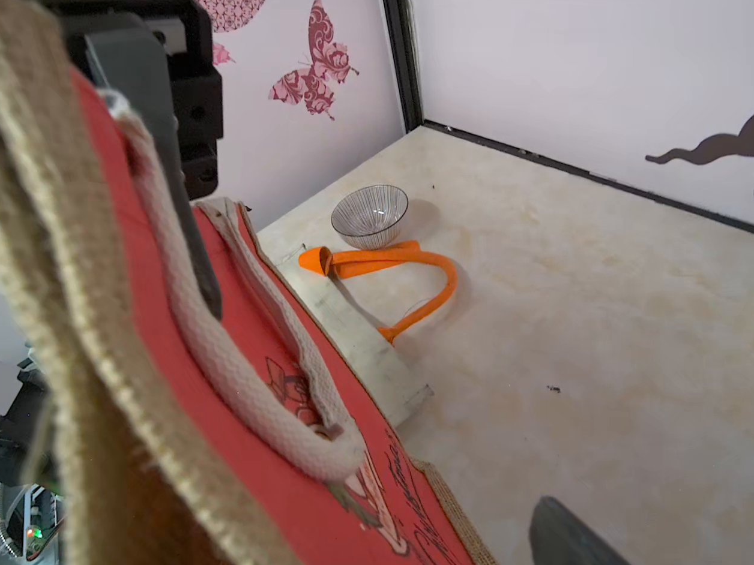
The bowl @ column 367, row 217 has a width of 10.3 cm.
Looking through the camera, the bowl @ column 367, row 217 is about 63.1 cm away.
